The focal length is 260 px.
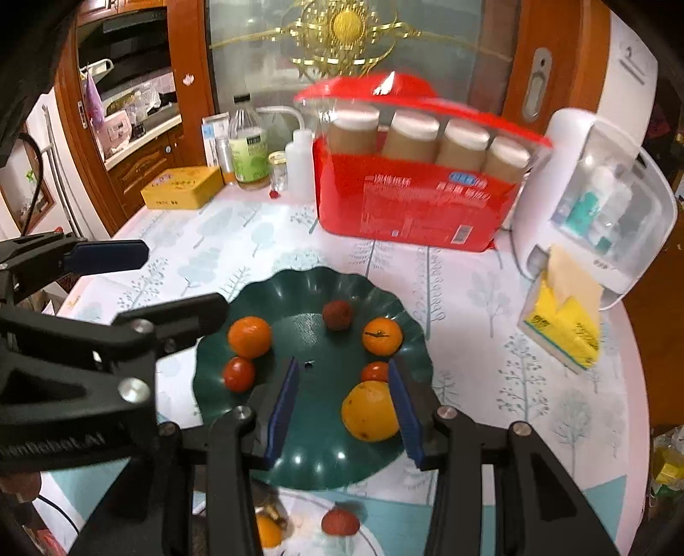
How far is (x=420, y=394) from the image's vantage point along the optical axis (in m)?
0.09

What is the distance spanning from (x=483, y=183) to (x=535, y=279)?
19.5 centimetres

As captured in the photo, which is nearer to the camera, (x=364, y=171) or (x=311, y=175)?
(x=364, y=171)

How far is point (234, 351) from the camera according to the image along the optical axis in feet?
0.86

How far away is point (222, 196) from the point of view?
0.47 m

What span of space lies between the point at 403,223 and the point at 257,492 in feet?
1.19

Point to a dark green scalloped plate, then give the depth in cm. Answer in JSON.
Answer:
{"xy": [325, 466], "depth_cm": 19.5}

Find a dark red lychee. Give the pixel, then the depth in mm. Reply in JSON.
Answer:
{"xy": [337, 316], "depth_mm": 276}

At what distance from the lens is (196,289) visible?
1.062 feet

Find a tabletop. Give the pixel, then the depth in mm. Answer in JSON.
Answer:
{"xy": [491, 308], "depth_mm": 320}

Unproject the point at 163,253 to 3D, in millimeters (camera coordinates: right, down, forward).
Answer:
(-309, -70, 367)

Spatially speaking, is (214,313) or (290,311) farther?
(290,311)

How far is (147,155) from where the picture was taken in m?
0.96

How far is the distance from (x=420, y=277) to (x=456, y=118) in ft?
0.72

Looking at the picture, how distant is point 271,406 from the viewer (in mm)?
76

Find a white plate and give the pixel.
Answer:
[299, 534]

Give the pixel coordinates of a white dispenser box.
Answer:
[599, 193]

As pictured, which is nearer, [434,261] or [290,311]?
[290,311]

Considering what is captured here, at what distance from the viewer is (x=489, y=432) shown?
65 mm

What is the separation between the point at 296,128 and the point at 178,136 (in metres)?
1.33

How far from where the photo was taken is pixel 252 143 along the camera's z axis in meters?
0.40

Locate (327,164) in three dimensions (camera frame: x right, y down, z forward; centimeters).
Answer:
(-1.9, -15.5, 28.5)
